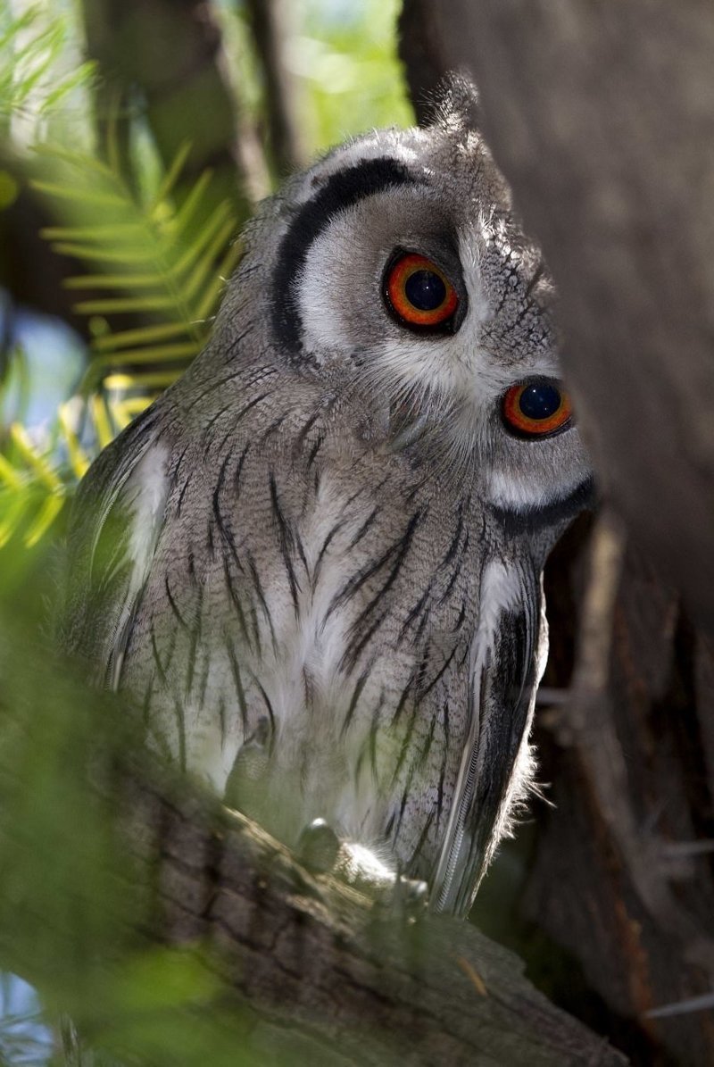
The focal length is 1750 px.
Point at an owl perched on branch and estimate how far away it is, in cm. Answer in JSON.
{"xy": [347, 512], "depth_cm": 39.6}
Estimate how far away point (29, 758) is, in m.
0.28
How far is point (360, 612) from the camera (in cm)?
39.6
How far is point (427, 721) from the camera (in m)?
0.41
